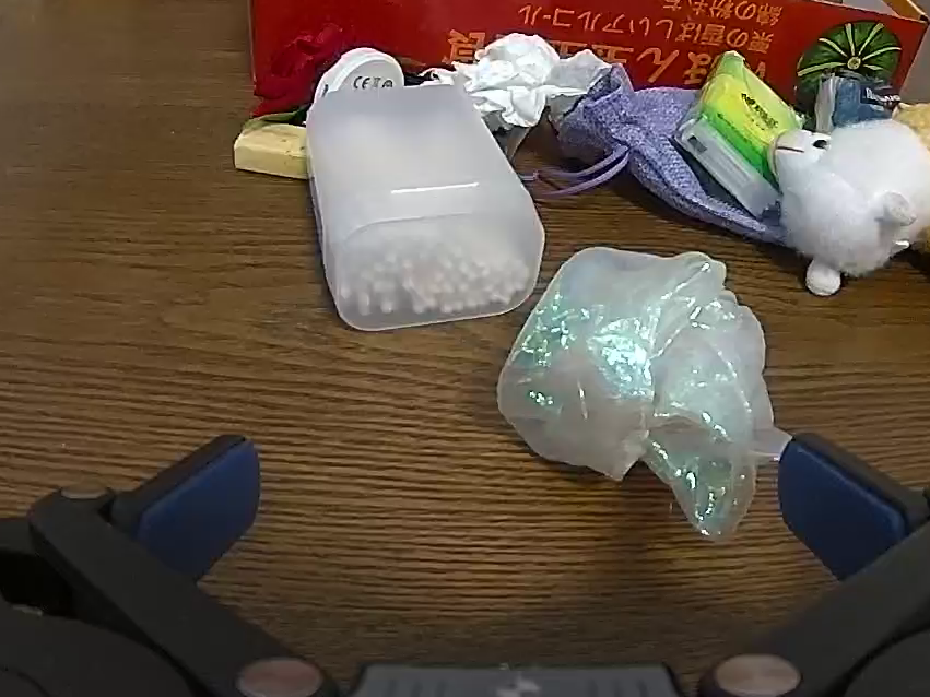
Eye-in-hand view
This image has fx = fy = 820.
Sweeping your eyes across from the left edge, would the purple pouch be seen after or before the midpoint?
after

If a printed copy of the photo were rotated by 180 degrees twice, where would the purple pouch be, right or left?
right

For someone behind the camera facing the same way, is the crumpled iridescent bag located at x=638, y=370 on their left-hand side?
no

